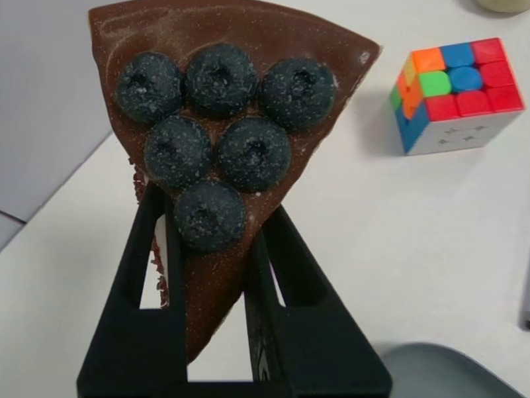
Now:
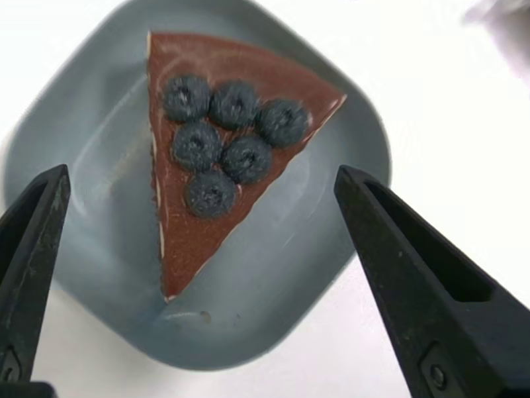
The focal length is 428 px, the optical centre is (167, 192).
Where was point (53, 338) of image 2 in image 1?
out of view
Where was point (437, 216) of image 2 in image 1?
out of view
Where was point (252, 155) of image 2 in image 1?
moved
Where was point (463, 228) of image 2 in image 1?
out of view
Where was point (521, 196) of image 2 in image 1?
out of view
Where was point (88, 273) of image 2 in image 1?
out of view
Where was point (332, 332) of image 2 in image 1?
out of view
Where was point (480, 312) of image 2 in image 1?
on the gripper
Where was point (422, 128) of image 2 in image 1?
out of view
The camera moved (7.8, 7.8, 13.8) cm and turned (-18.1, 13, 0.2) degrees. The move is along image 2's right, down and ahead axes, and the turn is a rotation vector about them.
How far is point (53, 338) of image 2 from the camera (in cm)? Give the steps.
In image 1: out of view, so can't triangulate
Depth by eye ≈ 19.1 cm
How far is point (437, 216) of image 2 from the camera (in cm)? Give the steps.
In image 1: out of view, so can't triangulate
Depth by eye ≈ 18.8 cm
